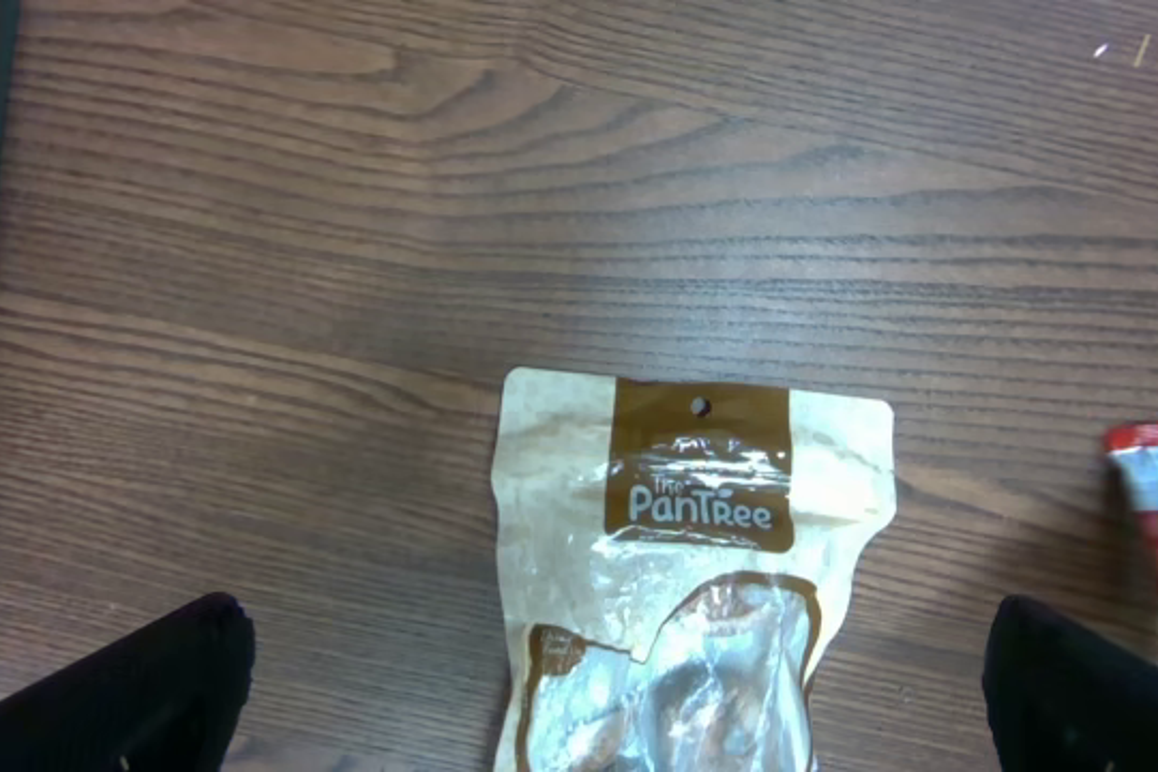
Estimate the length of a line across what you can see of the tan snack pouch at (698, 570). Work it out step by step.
Physical size ≈ 14.0 cm
Edges: (498, 570), (852, 570)
Size in pixels = 852 - 498 = 354 px
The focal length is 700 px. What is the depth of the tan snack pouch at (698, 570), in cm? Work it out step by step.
Depth = focal length × physical size / size in pixels = 700 × 14.0 / 354 = 27.7 cm
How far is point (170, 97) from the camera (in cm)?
26.6
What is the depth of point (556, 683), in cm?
27.1
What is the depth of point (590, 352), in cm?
27.6
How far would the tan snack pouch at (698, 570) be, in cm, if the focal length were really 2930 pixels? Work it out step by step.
Depth = focal length × physical size / size in pixels = 2930 × 14.0 / 354 = 115.9 cm
